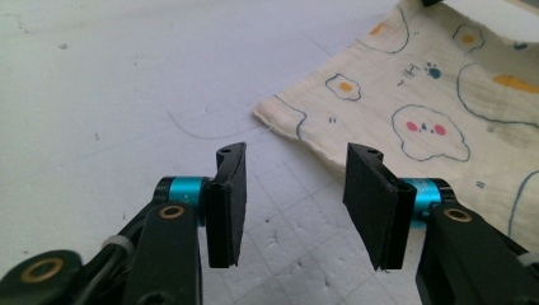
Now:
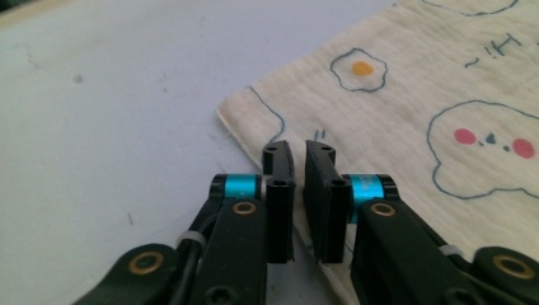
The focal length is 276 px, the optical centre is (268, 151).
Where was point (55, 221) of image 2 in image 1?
[34, 131]
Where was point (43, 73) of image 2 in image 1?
[32, 37]
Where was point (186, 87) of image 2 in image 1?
[152, 65]
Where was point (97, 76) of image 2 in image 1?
[81, 48]
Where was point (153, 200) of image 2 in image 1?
[116, 126]
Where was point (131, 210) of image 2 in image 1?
[98, 130]
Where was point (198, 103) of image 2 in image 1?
[159, 76]
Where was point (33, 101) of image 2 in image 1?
[21, 54]
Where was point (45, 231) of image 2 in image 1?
[25, 136]
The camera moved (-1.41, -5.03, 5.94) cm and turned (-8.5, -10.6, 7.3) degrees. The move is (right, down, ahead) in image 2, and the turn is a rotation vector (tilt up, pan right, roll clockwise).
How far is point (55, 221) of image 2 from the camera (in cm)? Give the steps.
Match in image 1: (34, 131)
Lens distortion: small
Corrected for the turn = (34, 131) rotated by (8.5, 10.6, -7.3) degrees = (105, 118)
Shift in y = 118 - 221 = -103 px
Pixels from centre = 118 - 151 = -33 px
Depth = (focal length * move down - pixels from centre * move ahead) / shift = (276 * (-5.03) - (-33) * 5.94) / (-103) = (-1388.28 - (-196.02)) / (-103) = -1192.26 / (-103) = 11.6 cm
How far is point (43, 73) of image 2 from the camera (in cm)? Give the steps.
Match in image 1: (32, 37)
Lens distortion: small
Corrected for the turn = (32, 37) rotated by (8.5, 10.6, -7.3) degrees = (85, 32)
Shift in x = 85 - 43 = 42 px
Pixels from centre = 85 - 268 = -183 px
Depth = (focal length * move right - pixels from centre * move ahead) / shift = (276 * (-1.41) - (-183) * 5.94) / 42 = (-389.16 - (-1087.02)) / 42 = 697.86 / 42 = 16.6 cm
